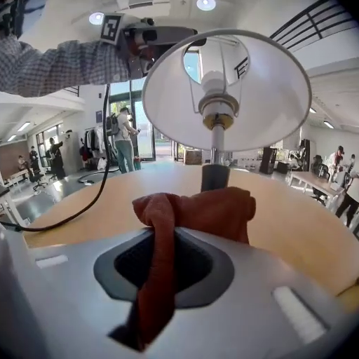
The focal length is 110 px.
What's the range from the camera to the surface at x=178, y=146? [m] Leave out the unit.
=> 3.66
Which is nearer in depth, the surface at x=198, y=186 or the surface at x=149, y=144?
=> surface at x=198, y=186
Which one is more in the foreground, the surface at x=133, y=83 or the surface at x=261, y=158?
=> surface at x=133, y=83
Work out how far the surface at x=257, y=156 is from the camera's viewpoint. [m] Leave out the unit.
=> 3.48
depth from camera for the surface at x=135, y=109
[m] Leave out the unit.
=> 3.13
